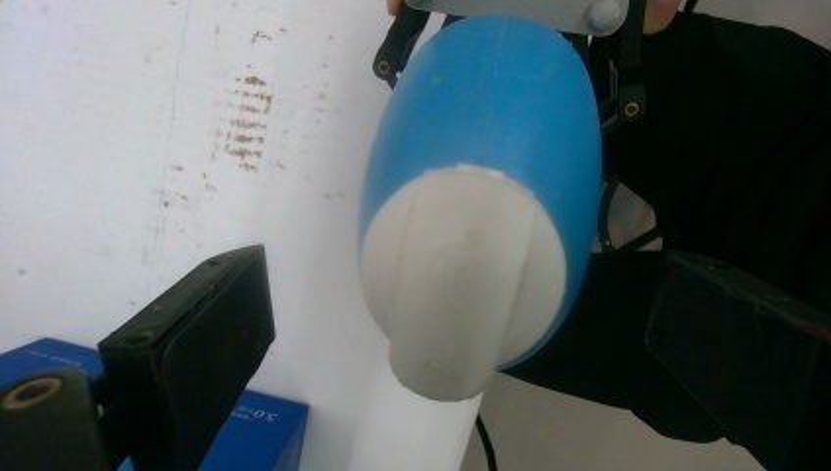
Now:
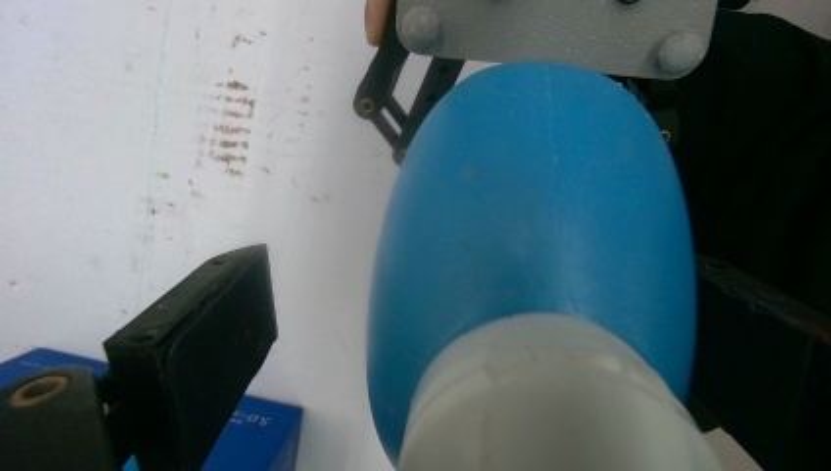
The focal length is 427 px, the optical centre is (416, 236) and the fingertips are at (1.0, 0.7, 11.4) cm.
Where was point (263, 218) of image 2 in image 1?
[276, 214]
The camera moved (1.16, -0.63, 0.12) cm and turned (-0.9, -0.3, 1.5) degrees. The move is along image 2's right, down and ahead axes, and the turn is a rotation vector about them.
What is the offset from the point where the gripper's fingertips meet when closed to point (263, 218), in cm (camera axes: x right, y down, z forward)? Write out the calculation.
Same point in image 1: (276, 214)
Lens distortion: small
With the camera's turn undone = (276, 214) rotated by (0.9, 0.3, -1.5) degrees = (278, 211)
Shift in x = 278 - 263 = 15 px
Pixels from centre = 278 - 416 = -138 px
Depth = (focal length × move right - pixels from centre × move ahead) / shift = (427 × 1.16 - (-138) × 0.12) / 15 = (495.32 - (-16.56)) / 15 = 511.88 / 15 = 34.1 cm
Right of the camera = (x - centre x) × depth / focal length = (263 - 416) × 34.1 / 427 = -12.2 cm
Down from the camera = (y - centre y) × depth / focal length = (218 - 236) × 34.1 / 427 = -1.4 cm
From the fingertips = (right, down, depth) - fingertips = (-12.2, -1.4, 34.1) - (1.0, 0.7, 11.4) = (-13.2, -2.1, 22.7) cm
Would the fingertips close on that exact spot? no
